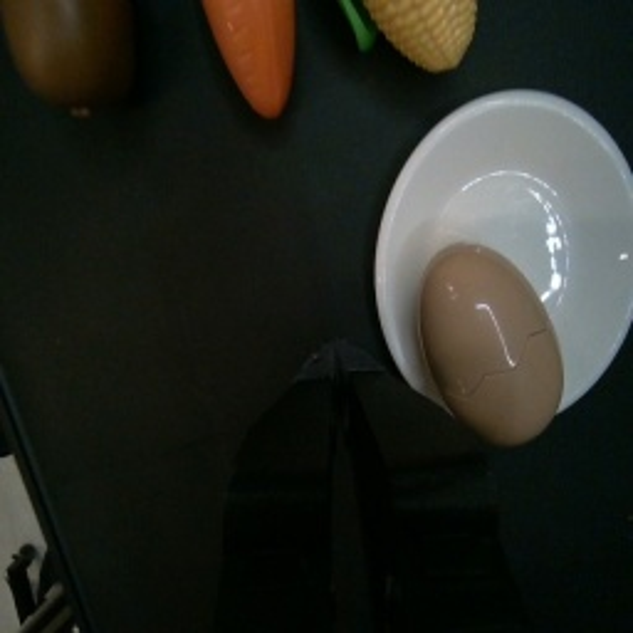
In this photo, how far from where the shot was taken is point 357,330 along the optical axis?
171 millimetres

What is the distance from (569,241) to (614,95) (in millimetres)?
43

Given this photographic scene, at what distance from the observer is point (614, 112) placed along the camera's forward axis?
145 mm

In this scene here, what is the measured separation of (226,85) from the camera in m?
0.167

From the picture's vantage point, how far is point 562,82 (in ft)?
0.479

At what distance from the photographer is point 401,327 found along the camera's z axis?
6.21 inches

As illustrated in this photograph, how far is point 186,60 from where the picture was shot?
0.168 meters

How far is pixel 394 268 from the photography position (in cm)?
15.5

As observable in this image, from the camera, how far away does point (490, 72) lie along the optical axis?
0.148 meters

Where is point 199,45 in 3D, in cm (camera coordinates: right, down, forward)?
(-5.2, -8.7, 16.6)

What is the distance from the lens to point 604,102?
145 mm

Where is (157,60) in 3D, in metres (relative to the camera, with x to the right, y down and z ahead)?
(-0.071, -0.084, 0.169)

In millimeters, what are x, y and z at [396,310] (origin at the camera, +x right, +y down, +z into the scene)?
(32, -1, 157)
